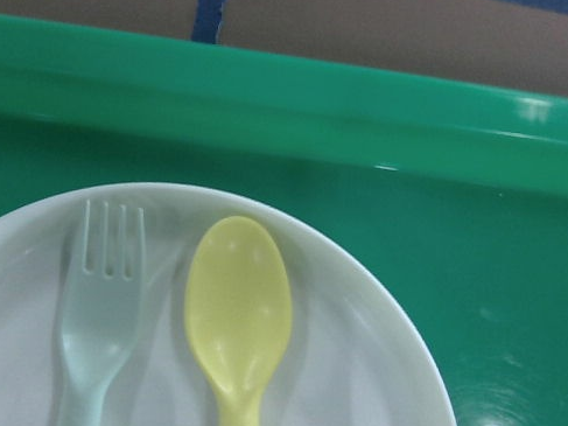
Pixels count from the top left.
The point at (464, 398) sits 18 centimetres from the camera.
Weighing the point at (460, 97) against the point at (471, 180) for camera distance, the nearer is the point at (460, 97).
The distance of the point at (292, 74) from the point at (567, 348) is about 13 centimetres.
Looking through the camera, the point at (228, 37) is about 18 centimetres away.
The distance of the point at (228, 37) from the point at (471, 180) is about 9 centimetres.
The point at (567, 348) sits 19 centimetres from the camera.
From where the picture was taken, the point at (184, 283) is about 17 centimetres away.
Looking through the camera, the point at (292, 74) is about 15 centimetres away.
